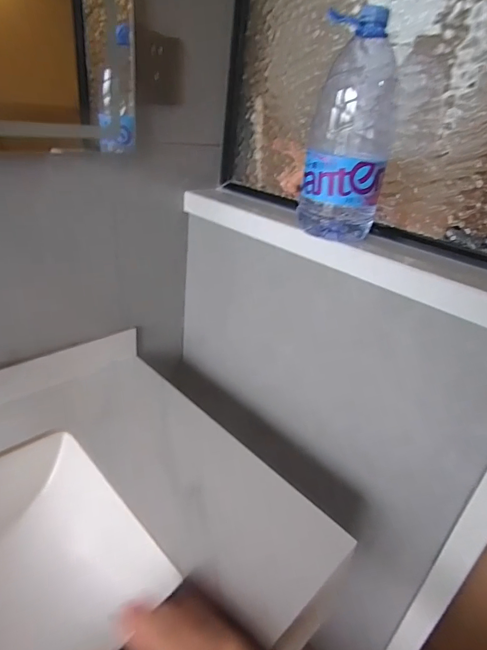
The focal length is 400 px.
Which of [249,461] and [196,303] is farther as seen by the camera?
[196,303]

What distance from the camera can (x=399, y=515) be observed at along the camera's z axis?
572mm

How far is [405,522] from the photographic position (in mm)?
568

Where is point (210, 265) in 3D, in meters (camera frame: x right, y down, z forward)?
(-0.061, -0.112, 0.741)

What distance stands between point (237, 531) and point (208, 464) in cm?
10.2

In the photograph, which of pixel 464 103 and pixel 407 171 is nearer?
pixel 464 103

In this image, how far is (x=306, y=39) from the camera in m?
0.568

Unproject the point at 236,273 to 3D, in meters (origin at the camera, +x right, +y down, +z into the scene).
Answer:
(-0.013, -0.091, 0.704)

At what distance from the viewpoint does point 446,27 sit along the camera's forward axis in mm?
450

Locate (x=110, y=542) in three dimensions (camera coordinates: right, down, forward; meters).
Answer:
(-0.160, 0.261, 0.479)

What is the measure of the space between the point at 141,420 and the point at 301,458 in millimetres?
286

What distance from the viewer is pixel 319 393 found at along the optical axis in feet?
2.120

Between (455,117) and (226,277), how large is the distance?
16.18 inches

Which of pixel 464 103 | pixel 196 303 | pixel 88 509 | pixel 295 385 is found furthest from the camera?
pixel 196 303

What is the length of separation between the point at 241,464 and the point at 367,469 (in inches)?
7.76

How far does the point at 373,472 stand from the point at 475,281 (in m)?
0.308

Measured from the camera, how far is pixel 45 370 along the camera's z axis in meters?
0.671

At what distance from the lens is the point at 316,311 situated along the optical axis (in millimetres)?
611

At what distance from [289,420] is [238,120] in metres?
0.532

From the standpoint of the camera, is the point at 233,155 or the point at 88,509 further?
the point at 233,155

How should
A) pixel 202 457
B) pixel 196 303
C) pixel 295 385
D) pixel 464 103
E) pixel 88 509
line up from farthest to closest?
pixel 196 303
pixel 295 385
pixel 202 457
pixel 88 509
pixel 464 103

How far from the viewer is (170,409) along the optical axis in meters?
0.641

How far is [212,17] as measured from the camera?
0.609 m
